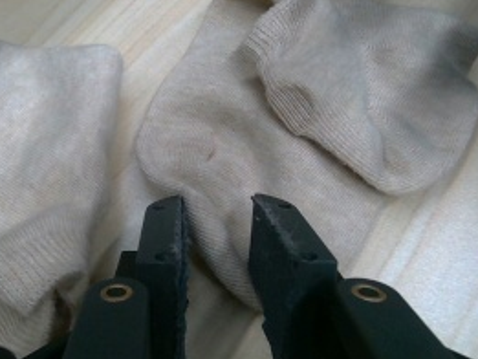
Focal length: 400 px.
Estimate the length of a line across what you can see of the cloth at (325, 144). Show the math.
True size ~ 8.1 cm
Edges: (183, 59), (407, 193)
Apparent size = sqrt((407 - 183)**2 + (193 - 59)**2) = 261 px
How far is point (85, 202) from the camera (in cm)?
10.4
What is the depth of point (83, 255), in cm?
9.2
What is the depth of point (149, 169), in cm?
10.6
